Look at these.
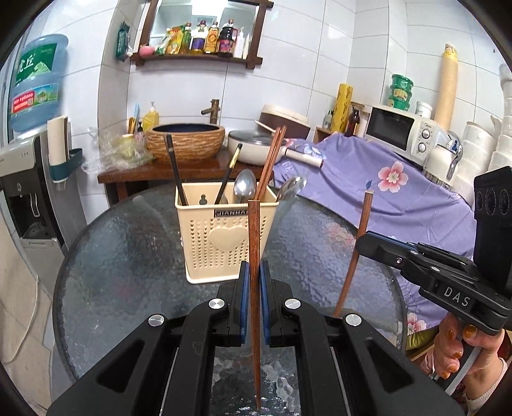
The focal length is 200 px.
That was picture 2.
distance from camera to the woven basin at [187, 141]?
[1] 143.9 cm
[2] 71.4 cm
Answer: 2
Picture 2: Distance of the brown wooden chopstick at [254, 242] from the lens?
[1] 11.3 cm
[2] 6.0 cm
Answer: 1
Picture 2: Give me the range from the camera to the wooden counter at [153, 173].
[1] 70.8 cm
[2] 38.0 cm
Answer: 1
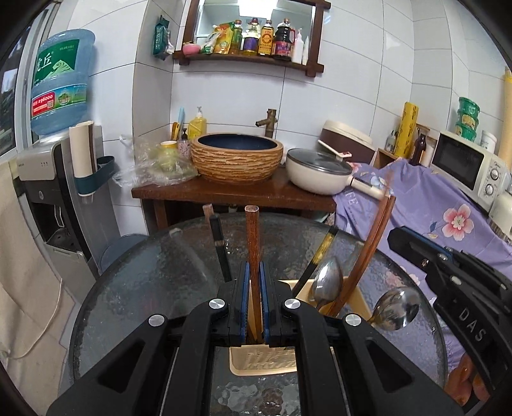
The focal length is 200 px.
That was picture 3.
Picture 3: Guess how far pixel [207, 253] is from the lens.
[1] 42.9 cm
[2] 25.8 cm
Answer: 1
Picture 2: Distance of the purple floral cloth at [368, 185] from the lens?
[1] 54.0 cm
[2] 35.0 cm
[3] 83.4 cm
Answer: 3
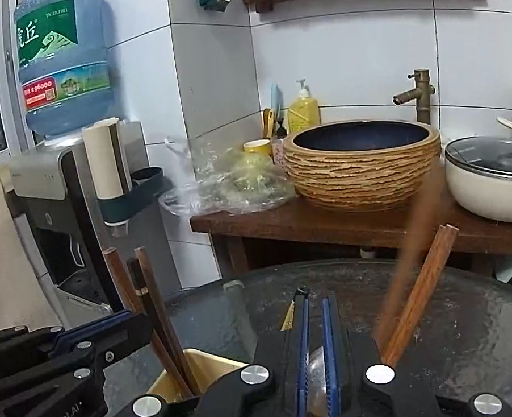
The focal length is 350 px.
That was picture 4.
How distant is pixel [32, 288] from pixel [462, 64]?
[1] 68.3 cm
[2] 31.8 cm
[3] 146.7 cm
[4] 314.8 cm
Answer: 3
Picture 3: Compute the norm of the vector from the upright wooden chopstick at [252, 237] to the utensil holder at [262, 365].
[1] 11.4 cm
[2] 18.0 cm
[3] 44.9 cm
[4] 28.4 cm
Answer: 2
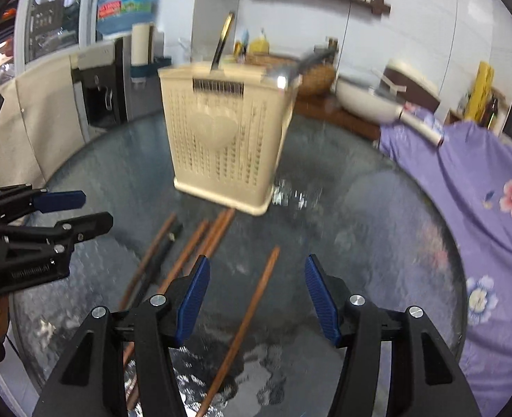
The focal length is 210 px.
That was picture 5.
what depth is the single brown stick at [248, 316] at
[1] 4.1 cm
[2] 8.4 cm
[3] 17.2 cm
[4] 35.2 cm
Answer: 3
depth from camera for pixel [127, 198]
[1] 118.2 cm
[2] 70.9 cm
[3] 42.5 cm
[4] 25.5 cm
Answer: 4
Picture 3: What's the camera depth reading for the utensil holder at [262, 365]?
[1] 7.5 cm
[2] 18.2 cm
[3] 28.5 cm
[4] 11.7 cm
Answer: 2
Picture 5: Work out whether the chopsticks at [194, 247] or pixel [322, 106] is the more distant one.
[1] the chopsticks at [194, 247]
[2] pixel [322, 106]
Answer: 2
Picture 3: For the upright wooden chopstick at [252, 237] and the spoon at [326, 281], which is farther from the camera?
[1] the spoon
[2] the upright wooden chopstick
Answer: 1
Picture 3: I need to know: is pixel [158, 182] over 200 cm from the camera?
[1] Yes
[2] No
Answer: 2
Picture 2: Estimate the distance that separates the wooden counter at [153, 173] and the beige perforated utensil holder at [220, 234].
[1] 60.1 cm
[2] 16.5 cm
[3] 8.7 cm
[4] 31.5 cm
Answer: 1
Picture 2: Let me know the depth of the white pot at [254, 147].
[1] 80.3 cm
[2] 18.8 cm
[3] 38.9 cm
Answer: 1
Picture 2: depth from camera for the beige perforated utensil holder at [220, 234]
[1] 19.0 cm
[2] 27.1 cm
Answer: 2
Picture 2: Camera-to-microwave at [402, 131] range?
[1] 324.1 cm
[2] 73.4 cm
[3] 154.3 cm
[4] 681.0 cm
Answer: 2
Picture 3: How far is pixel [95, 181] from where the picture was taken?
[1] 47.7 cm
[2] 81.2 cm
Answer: 1
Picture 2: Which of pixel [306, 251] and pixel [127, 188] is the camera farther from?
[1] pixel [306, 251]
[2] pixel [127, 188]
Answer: 2
